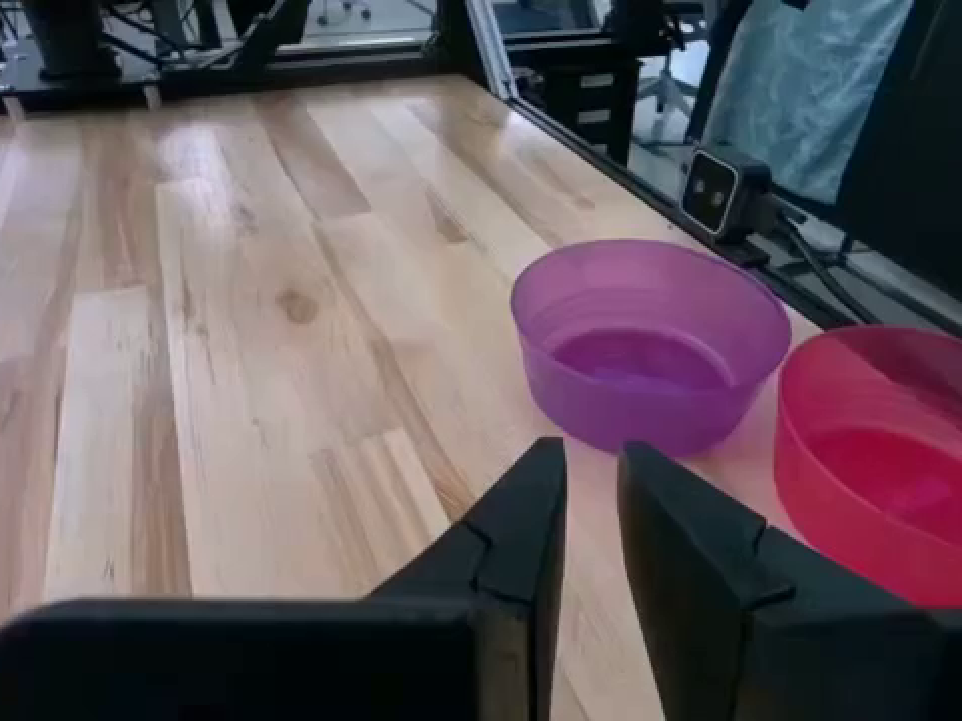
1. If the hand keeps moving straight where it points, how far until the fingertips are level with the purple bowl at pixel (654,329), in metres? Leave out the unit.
0.230
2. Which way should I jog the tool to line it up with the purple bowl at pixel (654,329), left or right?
right
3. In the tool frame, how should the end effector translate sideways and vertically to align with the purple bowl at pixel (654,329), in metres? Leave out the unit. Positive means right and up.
0.051, -0.042
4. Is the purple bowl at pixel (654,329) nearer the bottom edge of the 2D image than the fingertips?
no
